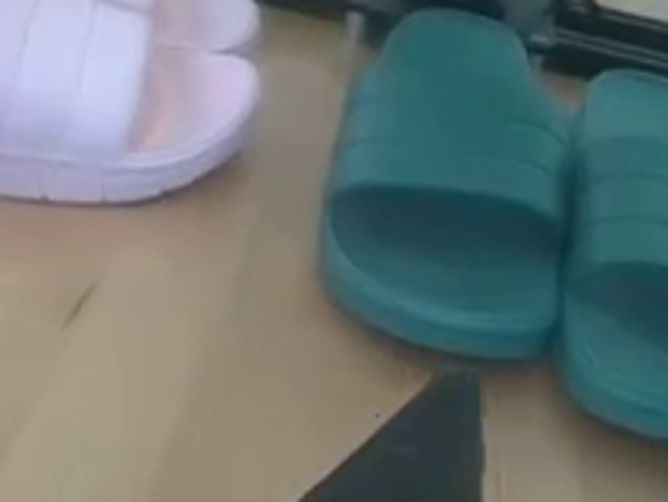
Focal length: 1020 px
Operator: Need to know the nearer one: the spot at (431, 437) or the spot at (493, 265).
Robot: the spot at (431, 437)
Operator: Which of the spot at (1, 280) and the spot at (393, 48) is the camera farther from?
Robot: the spot at (393, 48)
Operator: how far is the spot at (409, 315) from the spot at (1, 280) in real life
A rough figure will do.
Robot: 16 centimetres
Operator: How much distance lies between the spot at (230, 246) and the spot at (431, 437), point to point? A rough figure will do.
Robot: 36 centimetres
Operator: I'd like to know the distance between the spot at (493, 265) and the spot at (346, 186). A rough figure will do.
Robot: 7 centimetres
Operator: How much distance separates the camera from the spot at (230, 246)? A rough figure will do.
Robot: 44 centimetres
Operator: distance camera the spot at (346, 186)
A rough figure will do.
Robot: 42 centimetres
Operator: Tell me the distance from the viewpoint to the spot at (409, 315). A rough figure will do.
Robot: 39 centimetres
